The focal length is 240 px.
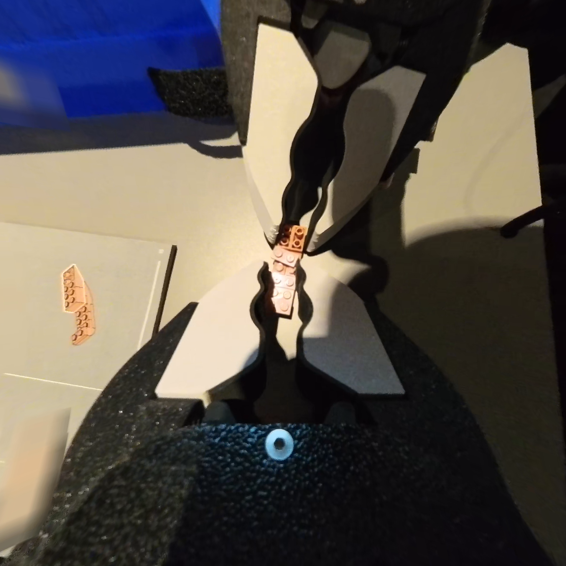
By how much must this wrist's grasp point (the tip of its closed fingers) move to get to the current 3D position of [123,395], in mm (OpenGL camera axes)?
(-41, -40, 81)

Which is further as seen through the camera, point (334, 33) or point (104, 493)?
point (334, 33)

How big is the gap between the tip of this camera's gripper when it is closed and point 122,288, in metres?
0.10

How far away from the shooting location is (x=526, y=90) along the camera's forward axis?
0.17m

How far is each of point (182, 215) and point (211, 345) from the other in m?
0.12

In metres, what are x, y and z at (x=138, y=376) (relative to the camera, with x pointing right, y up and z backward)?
(-0.040, -0.026, -0.066)

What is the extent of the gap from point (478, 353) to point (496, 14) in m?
0.25

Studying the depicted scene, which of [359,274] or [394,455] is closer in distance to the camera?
[394,455]

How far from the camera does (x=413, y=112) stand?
10.0 centimetres

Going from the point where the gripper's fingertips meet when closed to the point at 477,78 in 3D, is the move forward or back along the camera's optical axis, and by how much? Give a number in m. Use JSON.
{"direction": "forward", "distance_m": 0.032}

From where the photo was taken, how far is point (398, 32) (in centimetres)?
8.7

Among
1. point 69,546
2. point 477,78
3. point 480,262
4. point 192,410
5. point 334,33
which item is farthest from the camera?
point 477,78

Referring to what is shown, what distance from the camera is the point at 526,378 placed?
0.450 ft

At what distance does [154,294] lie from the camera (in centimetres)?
14.9

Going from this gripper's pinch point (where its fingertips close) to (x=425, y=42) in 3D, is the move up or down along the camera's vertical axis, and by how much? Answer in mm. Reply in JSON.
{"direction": "up", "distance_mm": 78}

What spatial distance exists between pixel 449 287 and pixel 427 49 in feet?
0.39

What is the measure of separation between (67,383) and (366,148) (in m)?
0.21

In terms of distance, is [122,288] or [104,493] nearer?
[104,493]

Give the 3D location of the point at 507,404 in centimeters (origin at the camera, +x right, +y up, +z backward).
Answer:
(12.7, -6.9, -13.5)

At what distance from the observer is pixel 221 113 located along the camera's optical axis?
148 mm

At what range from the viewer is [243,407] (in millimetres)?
139

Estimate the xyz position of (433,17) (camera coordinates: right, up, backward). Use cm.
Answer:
(5.2, 9.2, -8.3)

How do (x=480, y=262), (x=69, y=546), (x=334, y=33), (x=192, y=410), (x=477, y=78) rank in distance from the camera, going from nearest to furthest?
(x=69, y=546) < (x=192, y=410) < (x=334, y=33) < (x=480, y=262) < (x=477, y=78)

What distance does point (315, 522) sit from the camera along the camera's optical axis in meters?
0.04

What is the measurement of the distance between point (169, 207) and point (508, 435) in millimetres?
248

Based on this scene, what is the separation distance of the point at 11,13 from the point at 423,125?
0.20 meters

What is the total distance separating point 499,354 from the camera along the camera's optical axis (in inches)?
5.52
